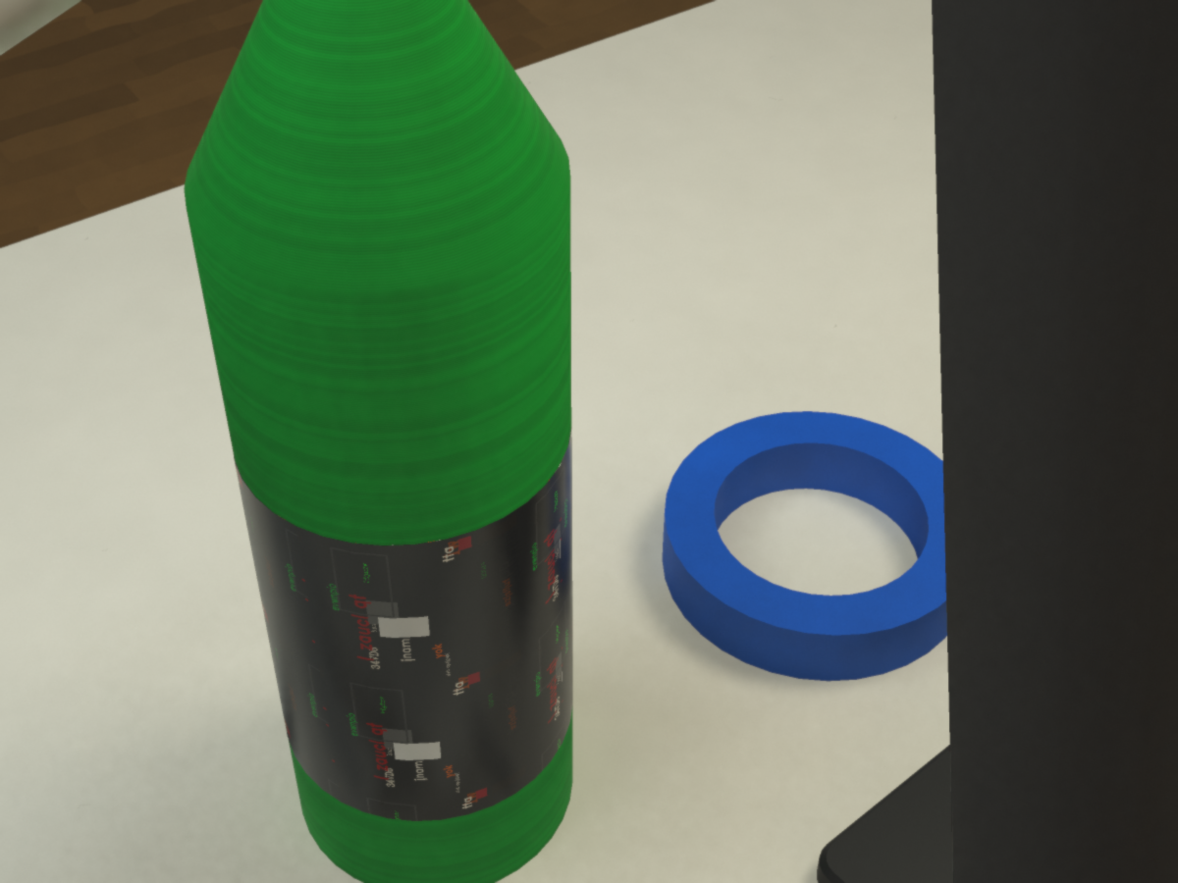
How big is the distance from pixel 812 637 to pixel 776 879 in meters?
0.08

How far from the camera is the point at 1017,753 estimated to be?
20.0 cm

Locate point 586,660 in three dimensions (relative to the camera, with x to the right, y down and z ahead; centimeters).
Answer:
(-0.1, 7.6, 57.9)

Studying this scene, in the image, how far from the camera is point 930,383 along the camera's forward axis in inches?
27.05

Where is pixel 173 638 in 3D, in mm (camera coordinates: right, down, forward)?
(-145, 69, 586)

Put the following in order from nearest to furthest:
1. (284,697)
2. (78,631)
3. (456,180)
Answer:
(456,180) → (284,697) → (78,631)

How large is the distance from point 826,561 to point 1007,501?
1.444ft

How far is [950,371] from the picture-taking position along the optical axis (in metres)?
0.18

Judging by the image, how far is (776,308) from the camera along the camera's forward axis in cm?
72.3

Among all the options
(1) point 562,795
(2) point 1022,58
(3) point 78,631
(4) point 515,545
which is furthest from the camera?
(3) point 78,631

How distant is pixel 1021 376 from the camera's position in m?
0.17

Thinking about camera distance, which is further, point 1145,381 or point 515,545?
point 515,545

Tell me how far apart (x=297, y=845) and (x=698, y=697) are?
14.1 cm

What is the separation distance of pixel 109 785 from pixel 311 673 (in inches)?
5.07

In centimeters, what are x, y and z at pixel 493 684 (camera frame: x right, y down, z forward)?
(-2.6, 6.5, 45.2)

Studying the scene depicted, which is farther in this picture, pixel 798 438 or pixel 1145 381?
pixel 798 438

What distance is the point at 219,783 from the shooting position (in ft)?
1.77

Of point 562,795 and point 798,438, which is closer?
point 562,795

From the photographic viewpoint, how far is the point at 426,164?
0.35 meters

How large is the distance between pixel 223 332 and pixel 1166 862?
0.25 metres

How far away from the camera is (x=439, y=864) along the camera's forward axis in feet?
1.64

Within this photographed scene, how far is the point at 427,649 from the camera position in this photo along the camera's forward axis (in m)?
0.43

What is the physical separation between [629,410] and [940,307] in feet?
1.64
